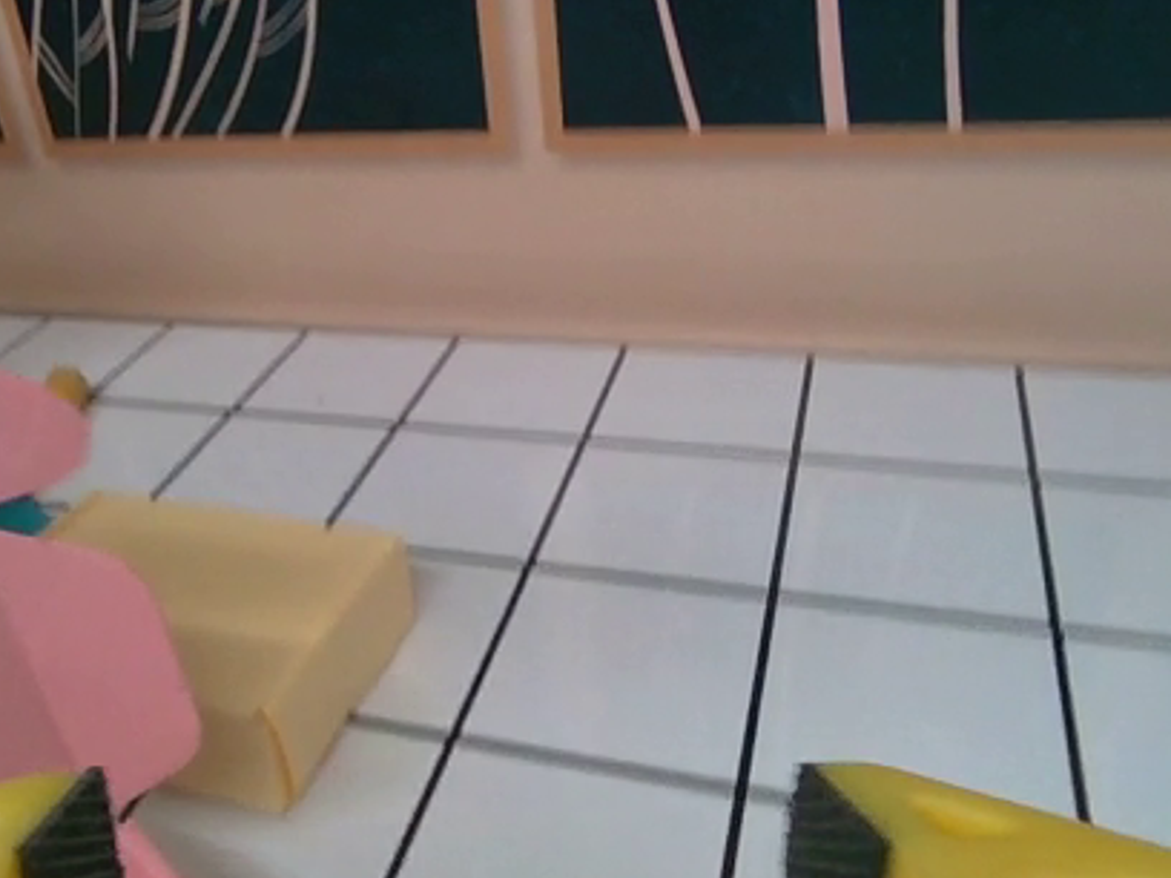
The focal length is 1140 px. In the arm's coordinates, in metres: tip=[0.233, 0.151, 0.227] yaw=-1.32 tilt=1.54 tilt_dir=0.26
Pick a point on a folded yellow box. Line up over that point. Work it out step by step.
Folded yellow box: pixel (239, 629)
Spot straight below the gripper: below the image
Offset right in the image ~ -0.095 m
Offset up in the image ~ 0.254 m
Image right, in the arm's axes = (cos(yaw), sin(yaw)) = (cos(-1.32), sin(-1.32)) = (0.248, -0.969)
Image up, in the arm's axes = (-sin(yaw), cos(yaw)) = (0.969, 0.248)
Move = offset right * image right + offset up * image up = -0.095 * (0.248, -0.969) + 0.254 * (0.969, 0.248) = (0.223, 0.155) m
New position = tip + move = (0.233, 0.151) + (0.223, 0.155) = (0.456, 0.306) m
Distance to move = sqrt(0.223**2 + 0.155**2) = 0.272 m
Lined up already (within 0.02 m)? 0.272 >= 0.02, so no
